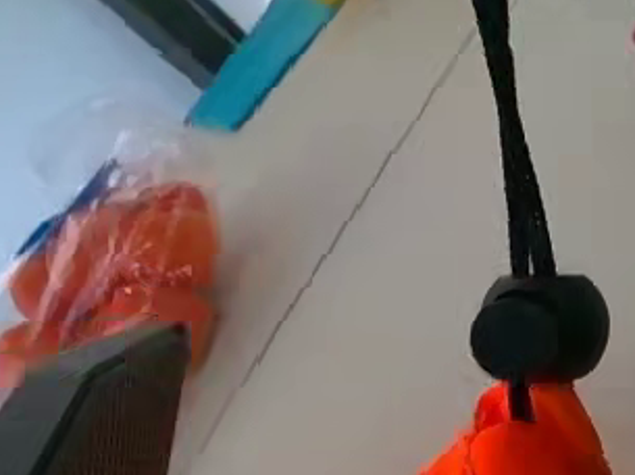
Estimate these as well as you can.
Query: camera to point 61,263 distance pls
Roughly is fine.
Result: The depth is 34cm.
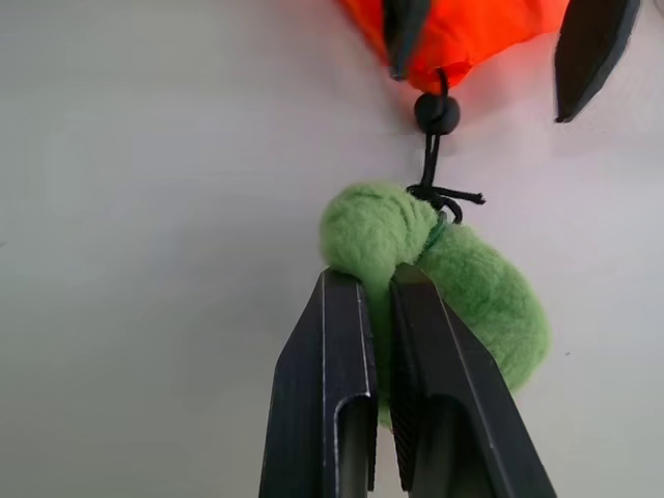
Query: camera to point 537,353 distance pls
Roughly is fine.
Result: The depth is 10cm.
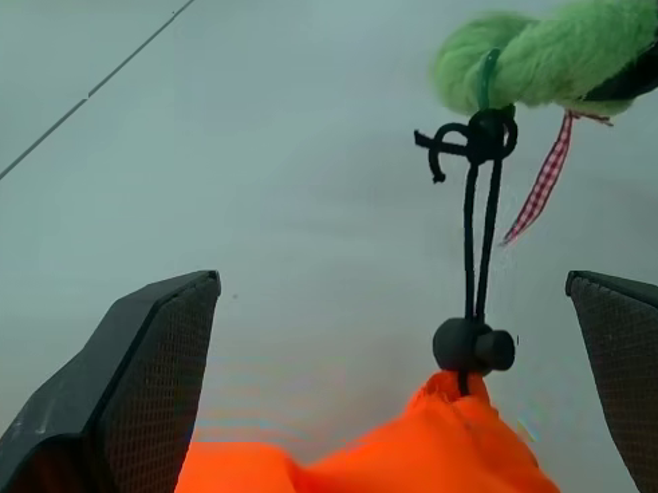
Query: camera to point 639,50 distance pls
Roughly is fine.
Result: The depth is 13cm.
